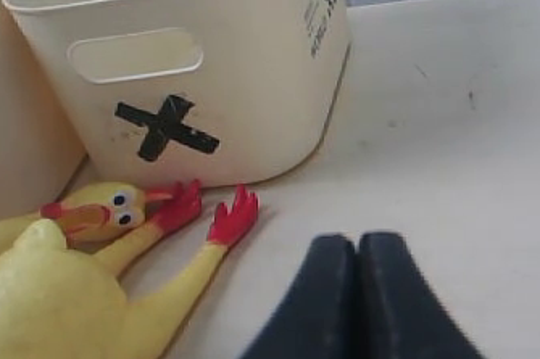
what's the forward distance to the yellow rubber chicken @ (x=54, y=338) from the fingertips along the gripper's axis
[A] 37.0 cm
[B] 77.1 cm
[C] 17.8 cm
C
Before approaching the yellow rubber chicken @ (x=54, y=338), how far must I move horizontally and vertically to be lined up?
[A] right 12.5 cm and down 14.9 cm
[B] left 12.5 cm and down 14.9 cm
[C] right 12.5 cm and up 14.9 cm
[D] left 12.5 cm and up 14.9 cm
B
